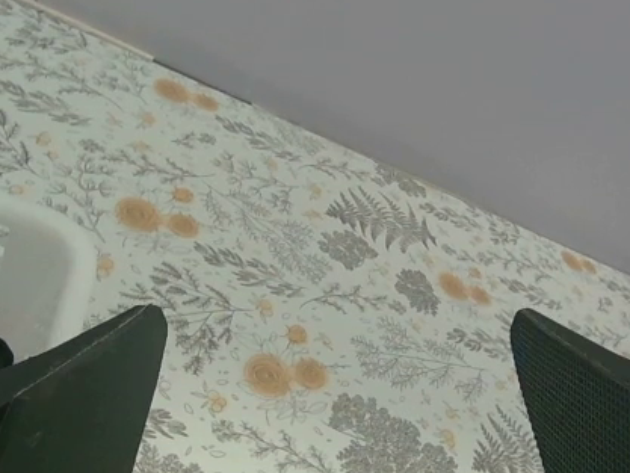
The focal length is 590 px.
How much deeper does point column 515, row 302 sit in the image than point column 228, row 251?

Around 0.173m, I think.

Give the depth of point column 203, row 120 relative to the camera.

Roughly 0.661m from the viewpoint.

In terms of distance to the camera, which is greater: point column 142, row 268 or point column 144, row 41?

Point column 144, row 41 is deeper.

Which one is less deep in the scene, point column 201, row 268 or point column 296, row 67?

Closer: point column 201, row 268

